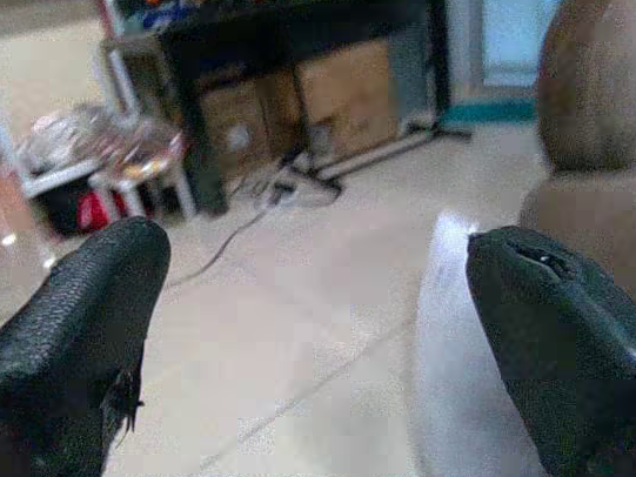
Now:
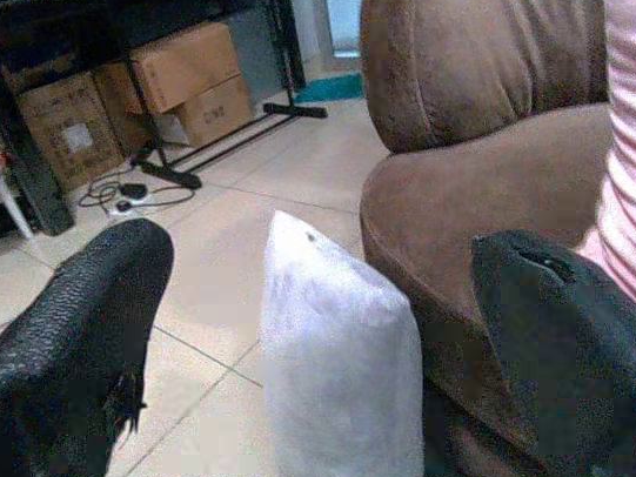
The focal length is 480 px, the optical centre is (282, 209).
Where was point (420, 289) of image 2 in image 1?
hidden
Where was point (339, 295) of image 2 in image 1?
hidden
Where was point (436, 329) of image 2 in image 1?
hidden
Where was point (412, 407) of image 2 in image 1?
hidden
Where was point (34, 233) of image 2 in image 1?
[194, 215]
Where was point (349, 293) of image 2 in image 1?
hidden
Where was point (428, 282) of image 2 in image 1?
hidden
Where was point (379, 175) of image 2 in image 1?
[542, 189]
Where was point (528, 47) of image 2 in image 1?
out of view
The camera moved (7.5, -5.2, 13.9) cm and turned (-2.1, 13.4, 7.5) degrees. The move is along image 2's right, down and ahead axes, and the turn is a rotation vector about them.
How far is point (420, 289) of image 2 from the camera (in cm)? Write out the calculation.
In image 1: hidden, so can't triangulate
Estimated depth ≈ 48.0 cm
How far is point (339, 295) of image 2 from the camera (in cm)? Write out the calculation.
In image 1: hidden, so can't triangulate
Estimated depth ≈ 44.6 cm
